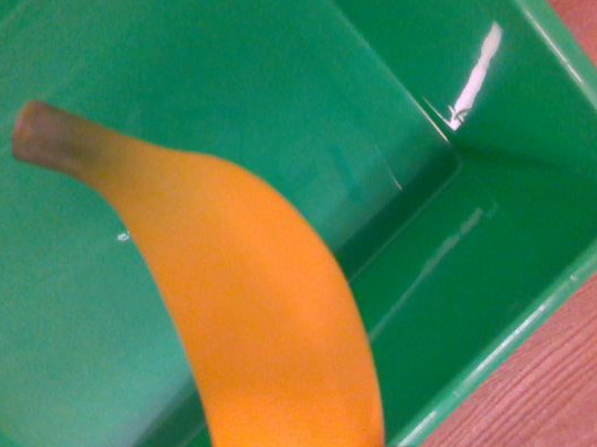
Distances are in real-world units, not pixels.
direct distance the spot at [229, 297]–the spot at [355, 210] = 0.28 metres.
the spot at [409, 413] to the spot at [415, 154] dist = 0.17 metres.
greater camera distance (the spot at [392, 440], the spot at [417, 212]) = The spot at [417, 212].
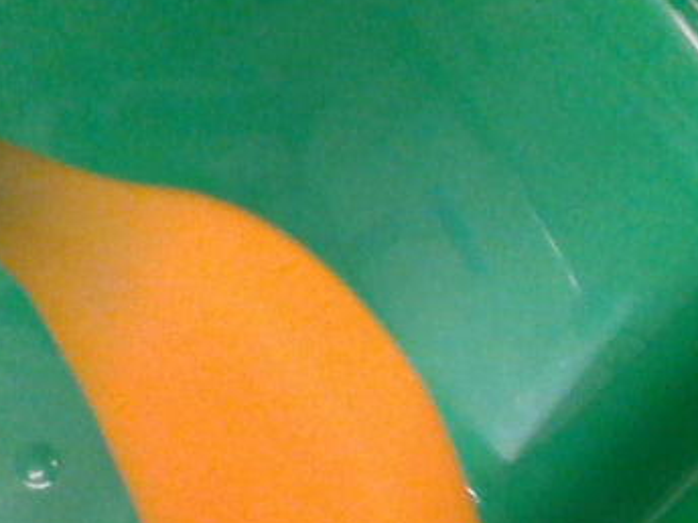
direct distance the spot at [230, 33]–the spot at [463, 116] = 0.05 metres.
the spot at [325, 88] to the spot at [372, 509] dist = 0.17 metres.
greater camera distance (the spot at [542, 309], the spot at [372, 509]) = The spot at [542, 309].
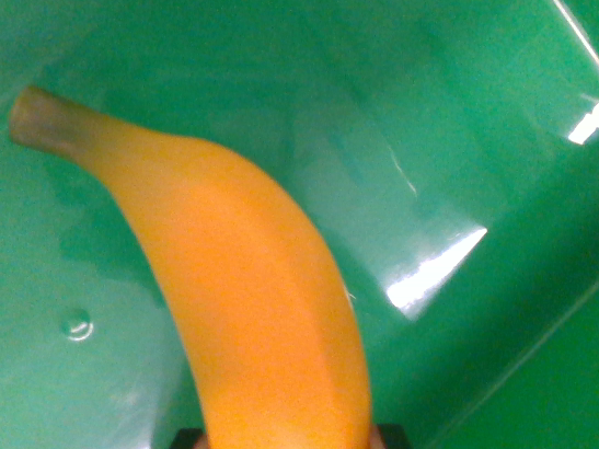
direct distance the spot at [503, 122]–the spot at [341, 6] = 0.06 metres.
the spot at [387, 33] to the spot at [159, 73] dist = 0.07 metres.
